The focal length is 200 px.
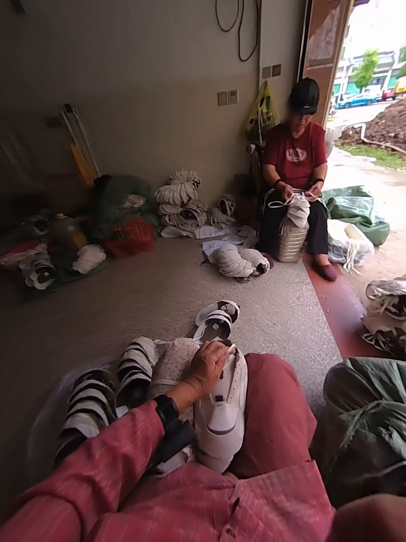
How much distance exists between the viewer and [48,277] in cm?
142.5

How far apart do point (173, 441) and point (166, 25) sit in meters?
2.636

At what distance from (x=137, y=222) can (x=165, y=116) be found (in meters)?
1.244

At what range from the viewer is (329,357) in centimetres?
92.9

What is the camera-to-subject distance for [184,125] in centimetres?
212.9

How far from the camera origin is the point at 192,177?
6.251ft

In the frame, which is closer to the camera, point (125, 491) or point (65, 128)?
point (125, 491)

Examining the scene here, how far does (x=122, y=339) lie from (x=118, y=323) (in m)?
0.100

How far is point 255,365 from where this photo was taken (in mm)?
508

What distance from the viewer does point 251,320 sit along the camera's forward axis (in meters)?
1.133

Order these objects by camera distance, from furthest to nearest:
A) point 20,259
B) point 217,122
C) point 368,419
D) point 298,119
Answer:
point 217,122 > point 20,259 > point 298,119 > point 368,419

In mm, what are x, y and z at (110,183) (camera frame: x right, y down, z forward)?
(-821, -770, 1801)

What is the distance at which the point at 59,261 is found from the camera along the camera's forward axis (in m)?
1.453

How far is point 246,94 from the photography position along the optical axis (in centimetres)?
171.4

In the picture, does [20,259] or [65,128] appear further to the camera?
[65,128]

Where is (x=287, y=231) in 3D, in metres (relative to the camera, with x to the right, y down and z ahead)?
(0.563, -0.263, 1.356)

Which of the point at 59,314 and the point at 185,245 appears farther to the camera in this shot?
the point at 185,245

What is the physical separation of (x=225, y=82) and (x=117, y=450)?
238.7 cm

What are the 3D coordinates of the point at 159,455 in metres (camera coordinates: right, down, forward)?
(-0.077, 0.327, 0.360)

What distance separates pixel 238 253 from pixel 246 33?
1599 mm

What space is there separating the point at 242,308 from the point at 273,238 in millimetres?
576

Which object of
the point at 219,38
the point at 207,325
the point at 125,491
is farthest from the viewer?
the point at 219,38

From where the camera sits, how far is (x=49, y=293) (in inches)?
54.05
